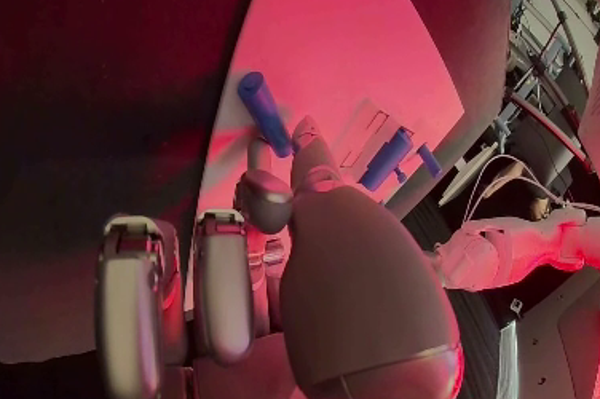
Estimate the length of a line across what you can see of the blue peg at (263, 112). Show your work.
True size ~ 4.7 cm
Opposite edges: (245, 76), (286, 157)
Apparent size = sqrt((286 - 245)**2 + (157 - 76)**2) = 91 px
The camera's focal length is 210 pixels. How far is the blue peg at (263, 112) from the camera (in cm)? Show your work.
Depth = focal length * true size / apparent size = 210 * 4.7 / 91 = 10.8 cm
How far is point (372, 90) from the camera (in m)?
0.156
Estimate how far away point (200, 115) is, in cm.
10.7
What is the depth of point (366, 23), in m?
0.110
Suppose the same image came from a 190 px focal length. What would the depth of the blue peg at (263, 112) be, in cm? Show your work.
Depth = focal length * true size / apparent size = 190 * 4.7 / 91 = 9.8 cm
